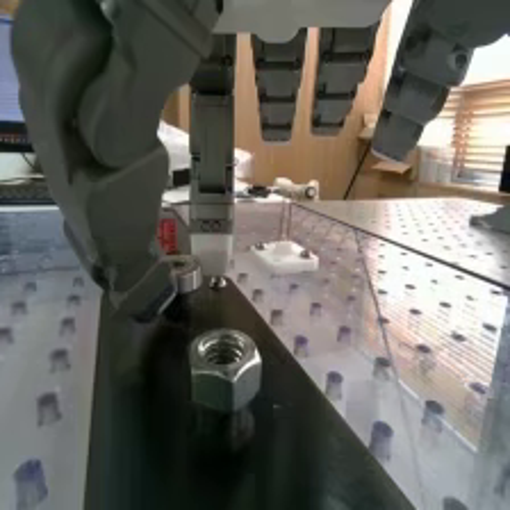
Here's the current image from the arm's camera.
1. What width must the gripper clear to close on the nut at pixel (235, 367)? In centimetres, please.
Around 1.7 cm across.
2. How far into the scene is the nut at pixel (235, 367), counting from the camera? In centimetres, please.
Estimated at 7.7 cm.
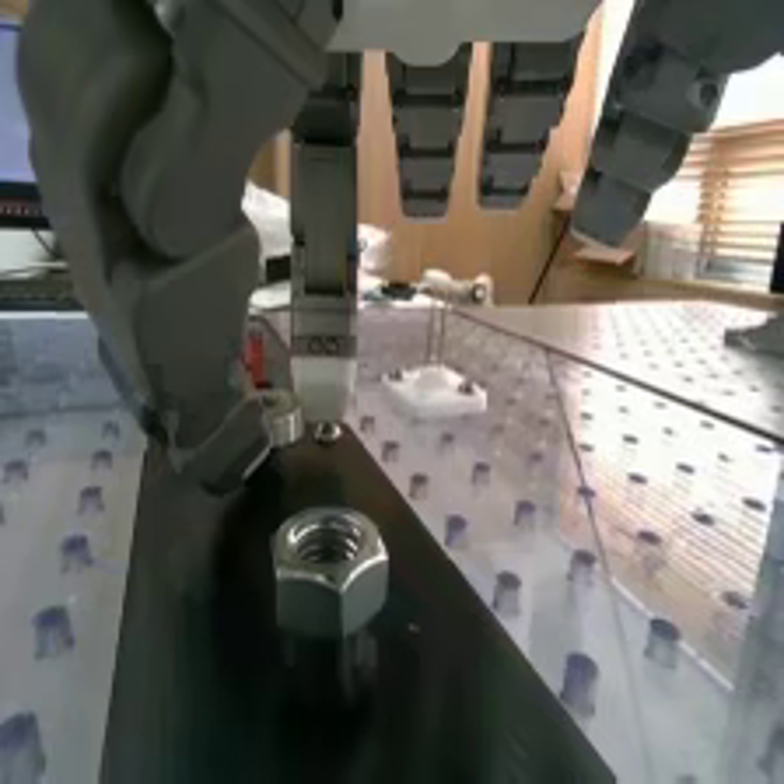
3. How far into the scene is the nut at pixel (334, 600), counting from the camera? In centimetres, please.
Estimated at 7.2 cm.
